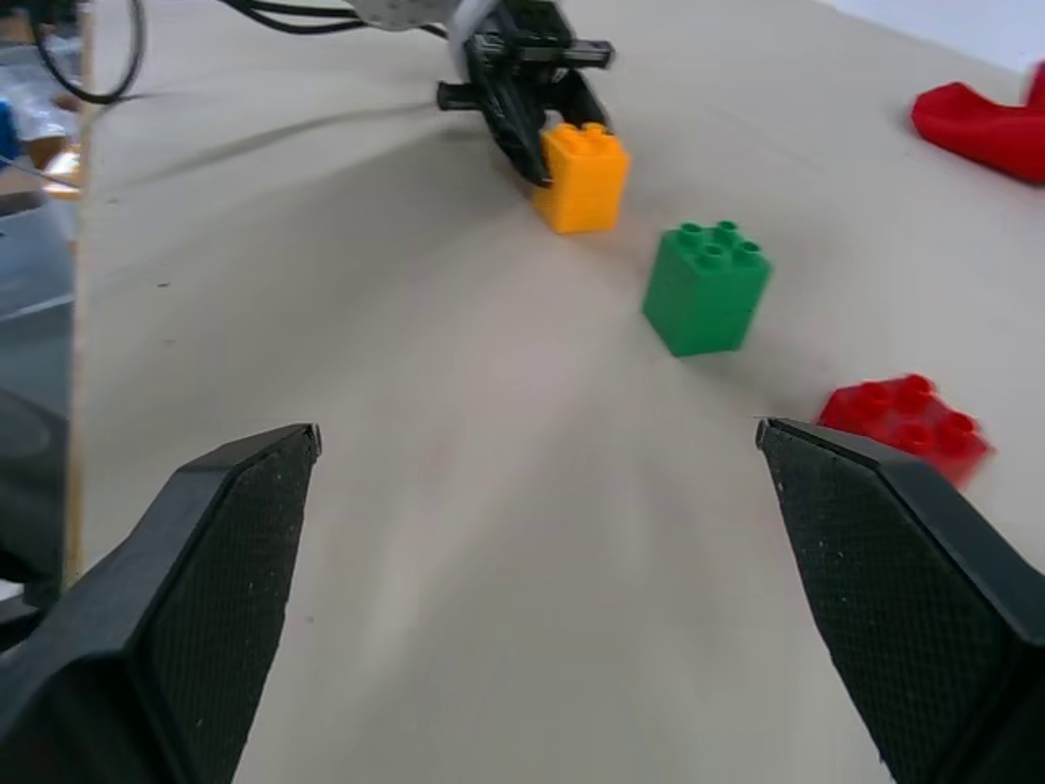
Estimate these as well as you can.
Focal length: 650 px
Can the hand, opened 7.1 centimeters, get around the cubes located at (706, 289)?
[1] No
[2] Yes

[2] Yes

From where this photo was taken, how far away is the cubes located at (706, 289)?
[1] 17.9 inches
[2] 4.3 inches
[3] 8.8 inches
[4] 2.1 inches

[3] 8.8 inches

